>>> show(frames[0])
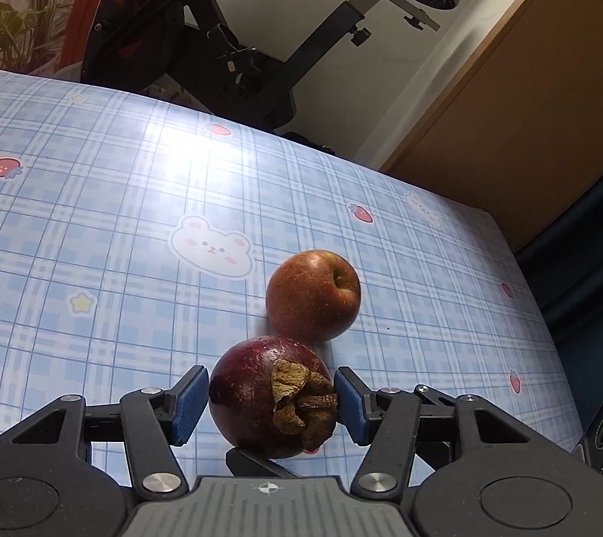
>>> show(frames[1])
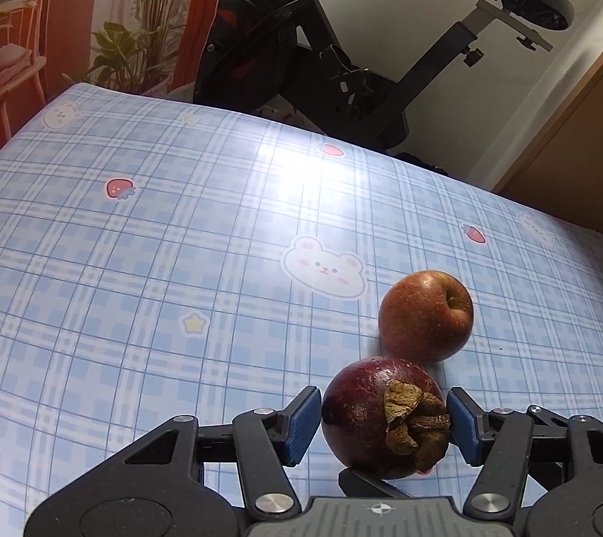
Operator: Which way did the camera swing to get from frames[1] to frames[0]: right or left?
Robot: Right.
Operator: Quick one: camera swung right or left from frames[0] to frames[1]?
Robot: Left.
